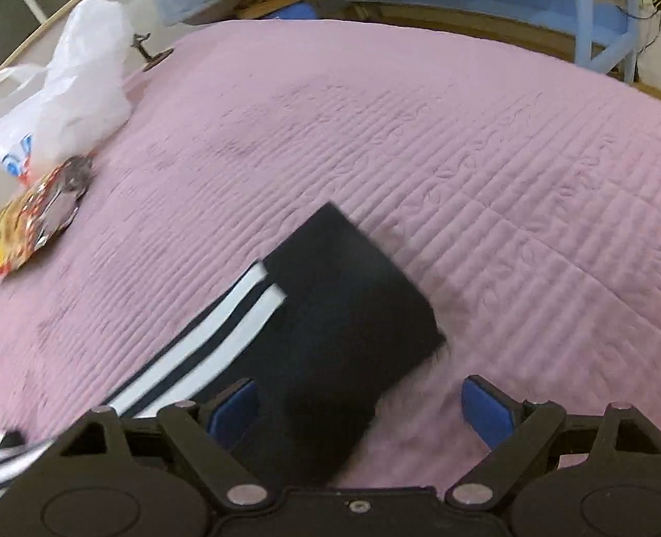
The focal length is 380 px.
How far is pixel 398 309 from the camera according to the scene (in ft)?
0.560

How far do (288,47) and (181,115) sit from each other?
163 mm

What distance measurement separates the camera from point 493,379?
14.4 centimetres

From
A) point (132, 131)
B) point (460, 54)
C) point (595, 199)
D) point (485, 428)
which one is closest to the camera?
point (485, 428)

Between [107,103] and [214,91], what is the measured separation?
0.291 metres

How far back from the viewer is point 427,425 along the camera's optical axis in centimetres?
14.5

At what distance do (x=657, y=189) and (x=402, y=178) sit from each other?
16.2 centimetres

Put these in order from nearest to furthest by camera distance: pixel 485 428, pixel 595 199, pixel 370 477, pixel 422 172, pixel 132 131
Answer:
pixel 485 428, pixel 370 477, pixel 595 199, pixel 422 172, pixel 132 131

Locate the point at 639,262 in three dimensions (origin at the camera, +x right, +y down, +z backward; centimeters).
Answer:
(15.2, -0.6, -14.5)

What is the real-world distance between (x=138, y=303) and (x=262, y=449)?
0.160m

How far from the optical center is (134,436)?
8.1cm

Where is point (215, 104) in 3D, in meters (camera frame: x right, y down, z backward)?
(-0.135, -0.189, -0.402)

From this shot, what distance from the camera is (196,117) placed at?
39.9cm

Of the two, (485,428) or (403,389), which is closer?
(485,428)

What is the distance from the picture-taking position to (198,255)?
0.255m

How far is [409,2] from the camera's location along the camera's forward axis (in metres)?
1.478

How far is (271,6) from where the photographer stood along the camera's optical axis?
3.206ft

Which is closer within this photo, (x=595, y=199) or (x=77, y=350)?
(x=595, y=199)

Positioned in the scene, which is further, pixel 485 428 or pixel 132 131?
pixel 132 131

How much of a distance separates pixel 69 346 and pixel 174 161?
201 millimetres

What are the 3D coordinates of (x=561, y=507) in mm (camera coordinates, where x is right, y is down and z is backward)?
(36, 38, -44)

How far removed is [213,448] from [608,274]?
0.179 metres

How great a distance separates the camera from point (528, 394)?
0.135 m
